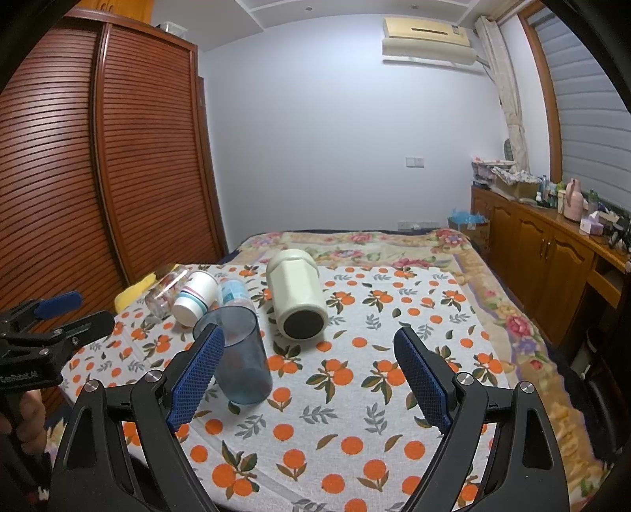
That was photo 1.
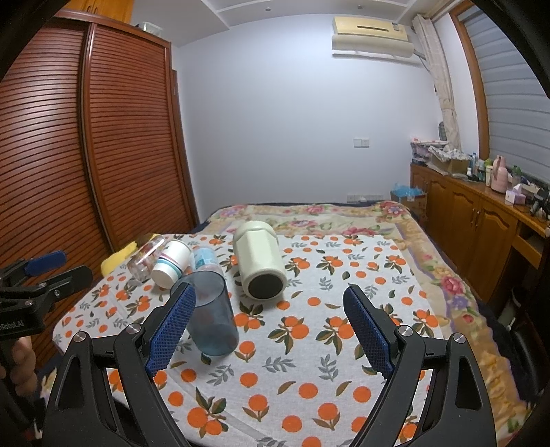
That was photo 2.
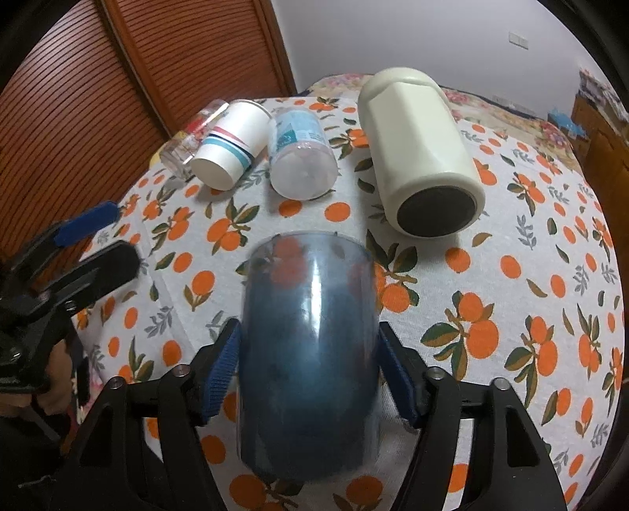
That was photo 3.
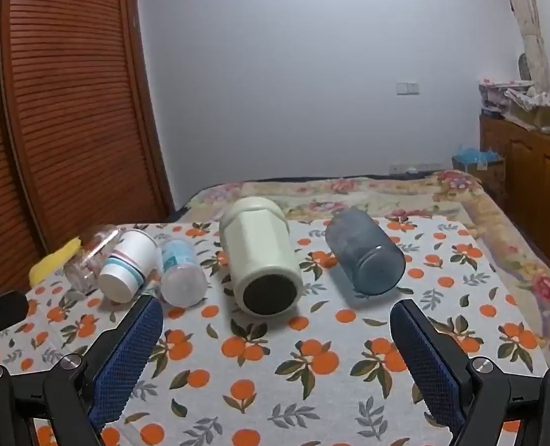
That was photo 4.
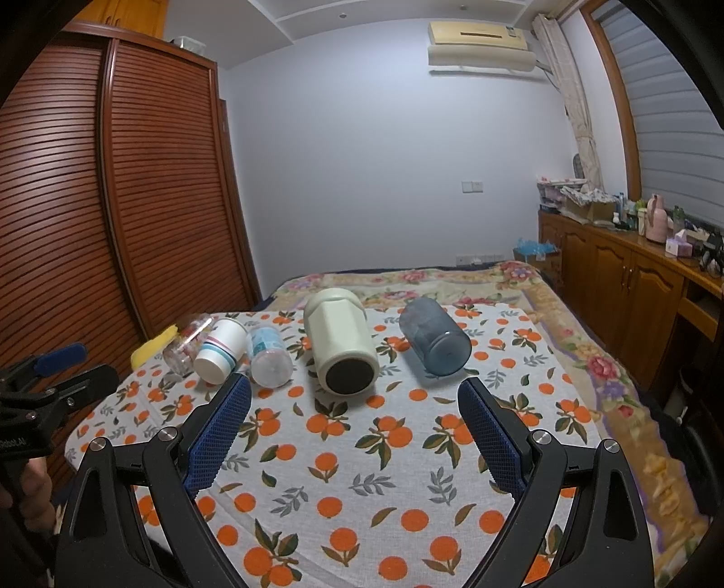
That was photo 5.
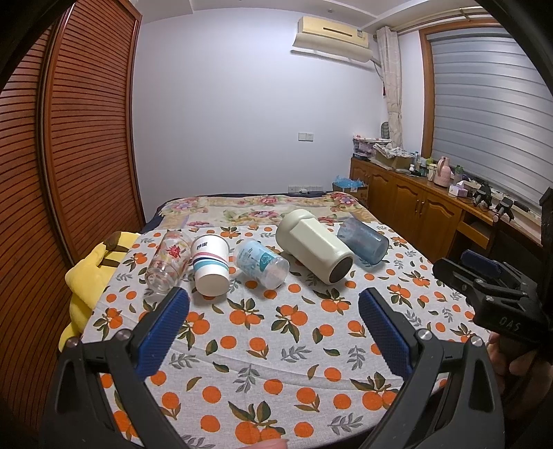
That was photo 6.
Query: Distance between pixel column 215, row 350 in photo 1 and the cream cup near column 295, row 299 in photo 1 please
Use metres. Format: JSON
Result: {"estimate_m": 0.201}
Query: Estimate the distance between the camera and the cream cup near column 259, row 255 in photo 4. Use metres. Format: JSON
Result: {"estimate_m": 0.292}
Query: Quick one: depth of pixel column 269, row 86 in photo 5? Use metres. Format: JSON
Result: {"estimate_m": 1.804}
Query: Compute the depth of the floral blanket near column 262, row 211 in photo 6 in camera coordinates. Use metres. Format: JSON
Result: {"estimate_m": 1.302}
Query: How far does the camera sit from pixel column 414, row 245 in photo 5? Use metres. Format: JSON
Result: {"estimate_m": 2.196}
